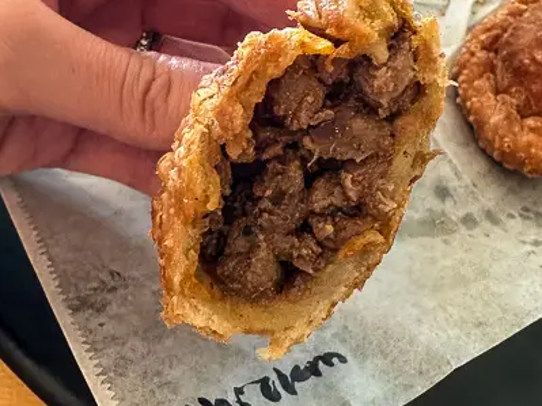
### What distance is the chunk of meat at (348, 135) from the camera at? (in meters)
0.248

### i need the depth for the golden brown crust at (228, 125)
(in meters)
0.235

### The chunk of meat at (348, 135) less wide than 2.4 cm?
yes

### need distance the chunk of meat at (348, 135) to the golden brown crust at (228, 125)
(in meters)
0.028

